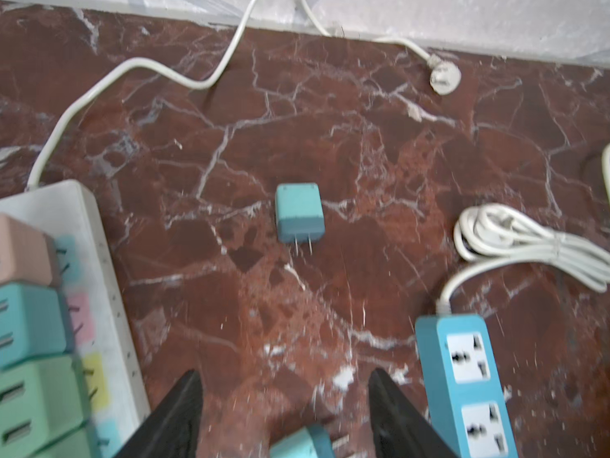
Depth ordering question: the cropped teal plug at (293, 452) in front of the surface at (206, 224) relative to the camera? yes
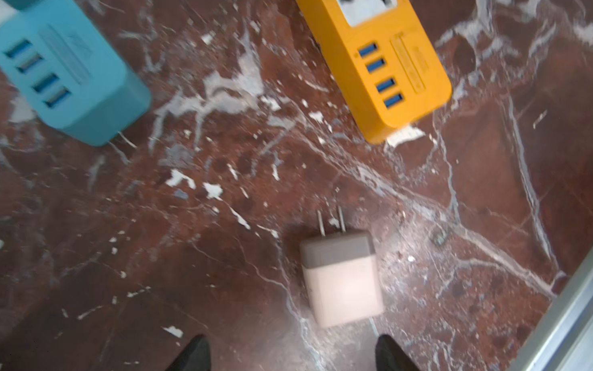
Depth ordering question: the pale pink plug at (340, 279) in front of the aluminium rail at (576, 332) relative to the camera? yes
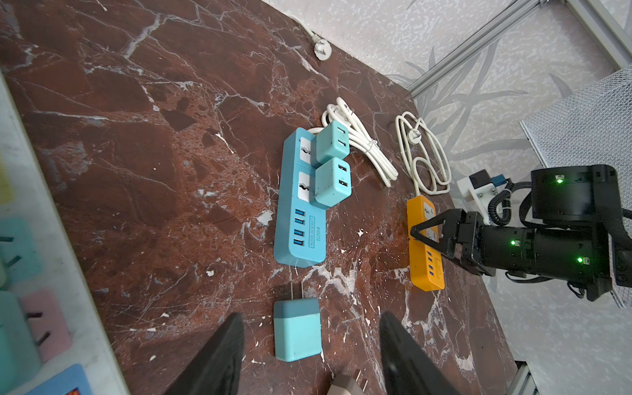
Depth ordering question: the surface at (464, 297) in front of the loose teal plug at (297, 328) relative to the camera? no
